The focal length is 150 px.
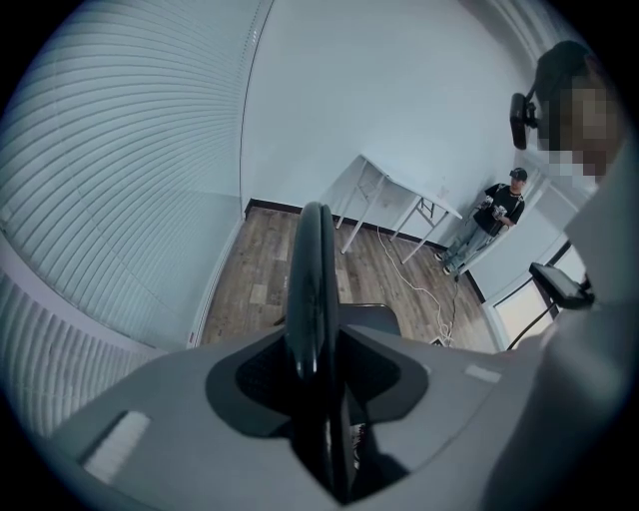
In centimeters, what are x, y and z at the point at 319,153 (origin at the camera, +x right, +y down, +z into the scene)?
(3.8, -79.1, 105.9)

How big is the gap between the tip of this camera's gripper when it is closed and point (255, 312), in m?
0.854

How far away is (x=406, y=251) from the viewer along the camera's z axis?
1.642 metres

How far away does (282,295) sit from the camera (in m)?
0.932

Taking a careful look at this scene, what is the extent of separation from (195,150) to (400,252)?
1.893m

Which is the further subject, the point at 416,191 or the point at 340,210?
the point at 340,210

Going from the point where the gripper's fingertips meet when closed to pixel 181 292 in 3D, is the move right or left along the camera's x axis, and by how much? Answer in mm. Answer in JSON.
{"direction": "left", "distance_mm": 537}

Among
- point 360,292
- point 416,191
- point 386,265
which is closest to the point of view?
point 416,191

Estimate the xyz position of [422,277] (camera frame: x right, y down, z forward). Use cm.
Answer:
(117.8, 27.2, 141.3)

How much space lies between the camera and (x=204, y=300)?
2.301 ft

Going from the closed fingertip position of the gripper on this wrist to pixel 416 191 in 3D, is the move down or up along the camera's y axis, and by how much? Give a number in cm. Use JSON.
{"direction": "up", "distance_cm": 46.8}

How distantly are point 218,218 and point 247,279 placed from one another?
0.433 m

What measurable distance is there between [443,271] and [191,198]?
8.211 feet

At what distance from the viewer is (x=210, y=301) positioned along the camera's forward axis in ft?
2.469

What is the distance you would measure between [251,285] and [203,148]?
792 millimetres

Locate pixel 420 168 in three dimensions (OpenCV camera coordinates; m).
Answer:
(0.948, -0.757, 1.067)

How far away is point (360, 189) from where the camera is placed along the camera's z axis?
1.201m

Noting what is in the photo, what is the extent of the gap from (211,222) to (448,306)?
2.192 meters

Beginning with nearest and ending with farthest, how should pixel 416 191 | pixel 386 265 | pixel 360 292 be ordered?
pixel 416 191 → pixel 360 292 → pixel 386 265

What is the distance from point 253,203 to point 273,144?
59.5 cm

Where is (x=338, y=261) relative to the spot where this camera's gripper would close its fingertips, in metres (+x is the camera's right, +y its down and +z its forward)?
(0.194, 0.020, 1.105)

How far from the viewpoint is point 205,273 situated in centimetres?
69.4

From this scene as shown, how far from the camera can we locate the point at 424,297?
124.0 cm

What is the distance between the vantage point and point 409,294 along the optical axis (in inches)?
47.74

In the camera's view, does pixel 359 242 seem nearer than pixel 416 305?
No

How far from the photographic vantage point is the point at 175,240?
16.04 inches

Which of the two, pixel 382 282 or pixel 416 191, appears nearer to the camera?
pixel 416 191
